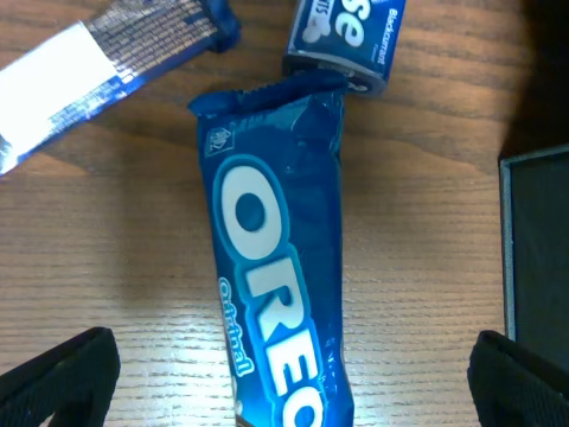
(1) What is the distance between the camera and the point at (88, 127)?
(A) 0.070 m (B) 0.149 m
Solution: B
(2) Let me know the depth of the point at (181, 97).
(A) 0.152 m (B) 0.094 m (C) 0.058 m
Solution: A
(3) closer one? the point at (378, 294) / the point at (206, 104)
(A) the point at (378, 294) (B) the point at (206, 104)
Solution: B
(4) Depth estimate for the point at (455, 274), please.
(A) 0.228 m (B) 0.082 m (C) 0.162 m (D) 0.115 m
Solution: C
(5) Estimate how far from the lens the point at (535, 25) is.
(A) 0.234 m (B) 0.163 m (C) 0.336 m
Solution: B
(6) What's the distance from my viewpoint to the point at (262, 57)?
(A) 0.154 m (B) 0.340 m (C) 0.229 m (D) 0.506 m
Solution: A
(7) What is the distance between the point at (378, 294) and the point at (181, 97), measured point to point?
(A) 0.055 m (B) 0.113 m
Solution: B
